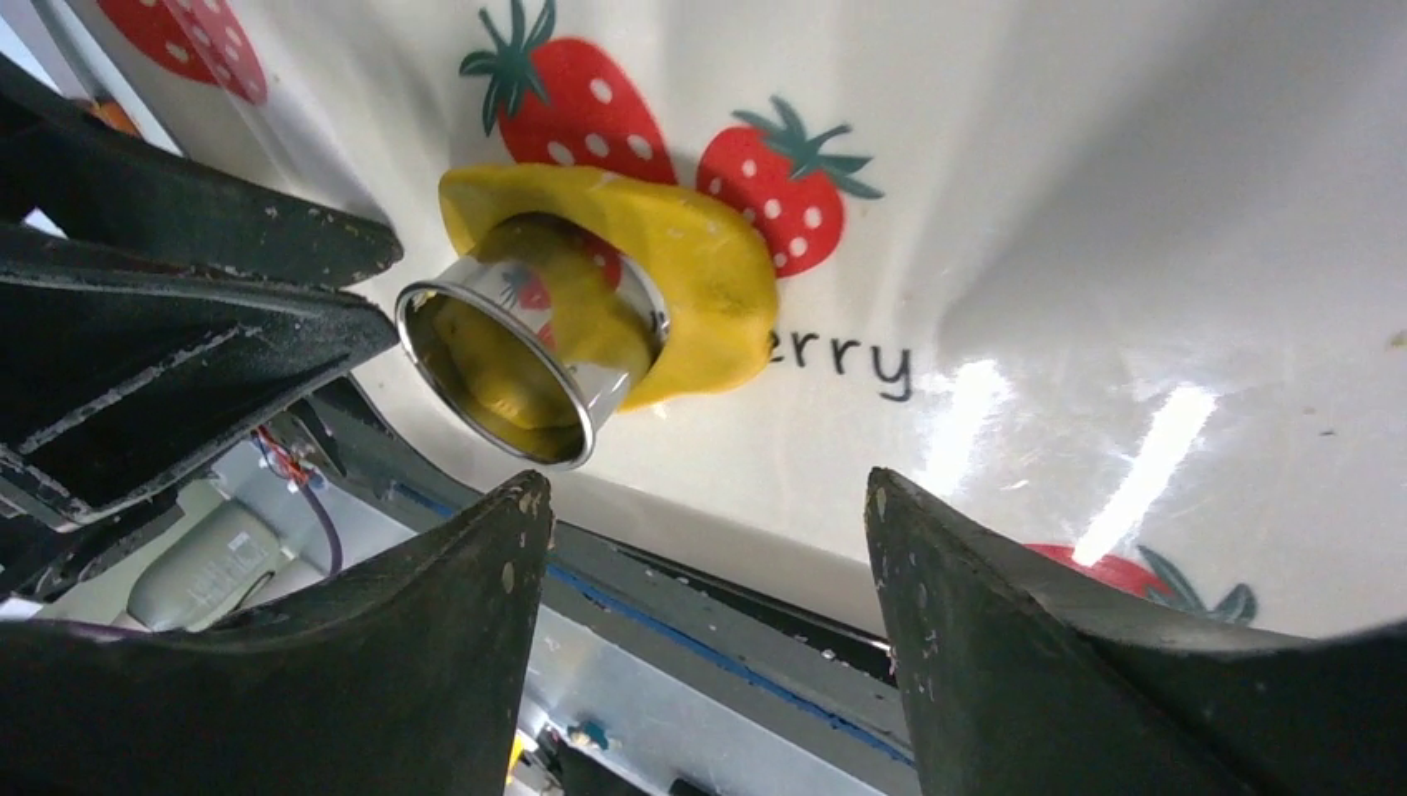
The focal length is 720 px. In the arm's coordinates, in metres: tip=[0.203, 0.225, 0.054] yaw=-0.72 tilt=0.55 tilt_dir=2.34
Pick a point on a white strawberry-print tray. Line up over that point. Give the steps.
White strawberry-print tray: pixel (1072, 194)
Where the gripper would land: (792, 368)
Gap right in the image ≈ 0.043 m
Gap up in the image ≈ 0.062 m
Image right, in the arm's axes = (cos(yaw), sin(yaw)) = (cos(-0.72), sin(-0.72)) = (0.752, -0.659)
Image up, in the arm's axes = (-sin(yaw), cos(yaw)) = (0.659, 0.752)
Move = gap right × image right + gap up × image up = 0.043 × (0.752, -0.659) + 0.062 × (0.659, 0.752) = (0.073, 0.018) m
Target = tip + move = (0.203, 0.225) + (0.073, 0.018) = (0.276, 0.243) m
Distance to move = √(0.073² + 0.018²) = 0.075 m
Lined up to begin with (within 0.02 m)? 0.075 ≥ 0.02, so no
